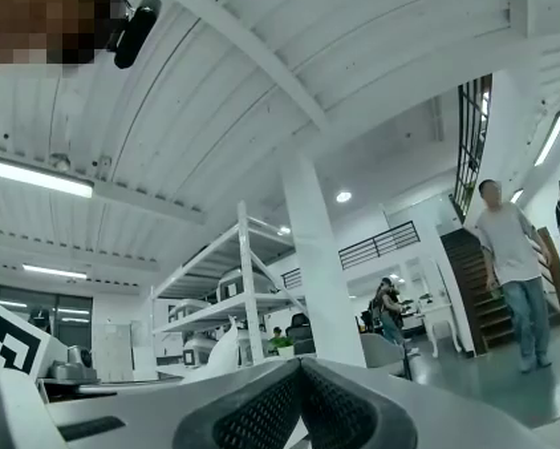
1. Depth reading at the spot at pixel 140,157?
Approx. 175 centimeters.
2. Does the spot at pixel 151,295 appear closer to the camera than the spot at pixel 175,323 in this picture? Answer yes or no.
No.
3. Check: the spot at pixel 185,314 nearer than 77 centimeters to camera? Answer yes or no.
No.
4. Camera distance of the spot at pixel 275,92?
Approx. 150 centimeters.
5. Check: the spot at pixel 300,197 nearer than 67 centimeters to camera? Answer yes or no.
No.
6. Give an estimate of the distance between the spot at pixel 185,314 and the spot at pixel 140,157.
Approx. 154 centimeters.
